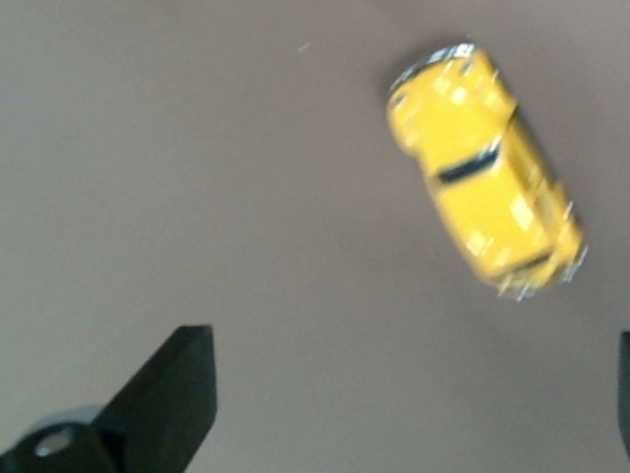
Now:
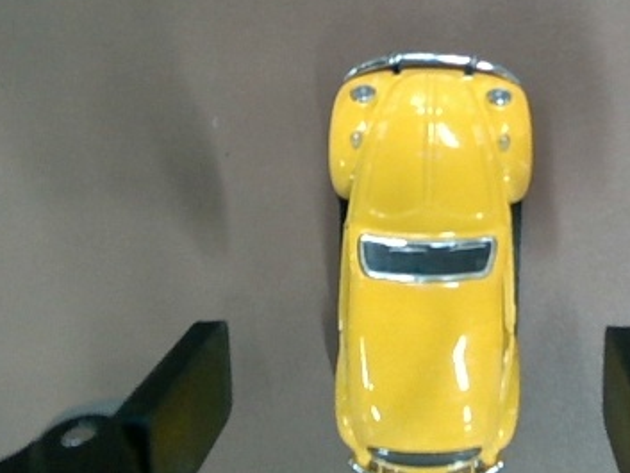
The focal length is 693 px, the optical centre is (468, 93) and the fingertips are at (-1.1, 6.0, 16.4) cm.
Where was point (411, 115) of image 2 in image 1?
[430, 94]
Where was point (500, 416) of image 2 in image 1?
[556, 229]
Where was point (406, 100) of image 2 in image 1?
[426, 88]
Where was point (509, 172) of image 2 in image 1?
[495, 104]
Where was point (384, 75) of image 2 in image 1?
[410, 81]
